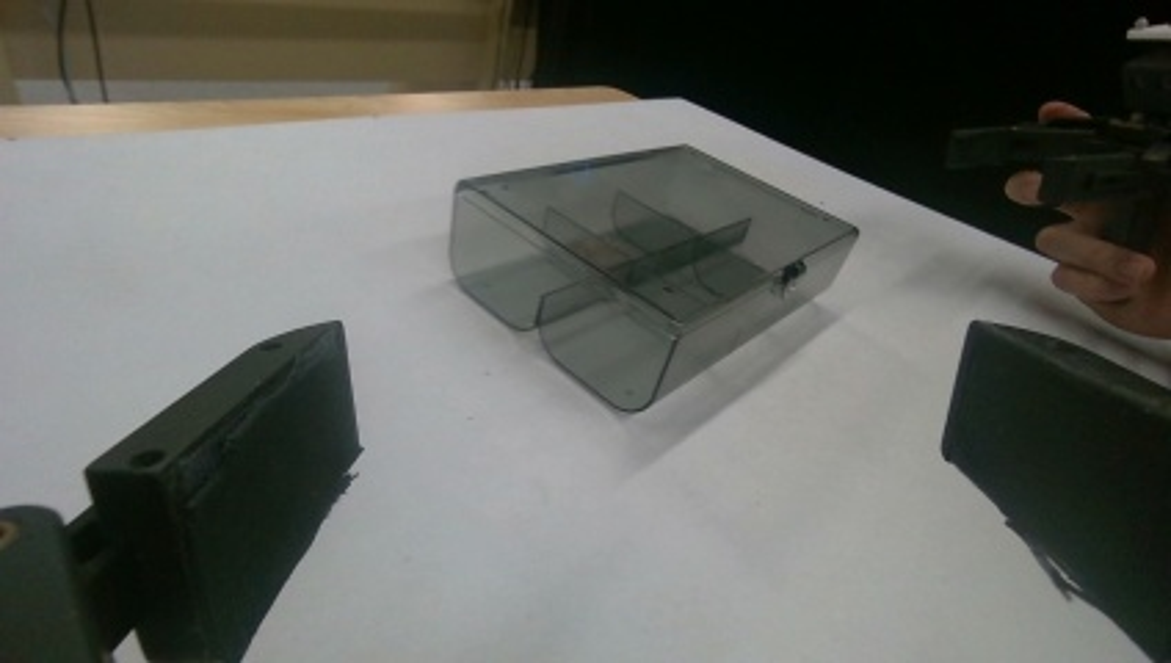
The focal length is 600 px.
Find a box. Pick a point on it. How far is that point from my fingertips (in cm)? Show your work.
Where the fingertips would meet: pixel (639, 342), depth ≈ 11.2 cm
Box: pixel (622, 230), depth ≈ 36.1 cm
Ahead = object depth - fingertip depth = 36.1 - 11.2 = 24.9 cm
Right of the fingertips ≈ 1.2 cm
Down from the fingertips ≈ -6.3 cm
Straight-line distance = √(ahead² + right² + down²) = √(24.9² + 1.2² + (-6.3)²) = 25.7 cm
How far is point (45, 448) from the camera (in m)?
0.166
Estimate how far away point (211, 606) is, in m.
0.056
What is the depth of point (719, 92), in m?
1.161
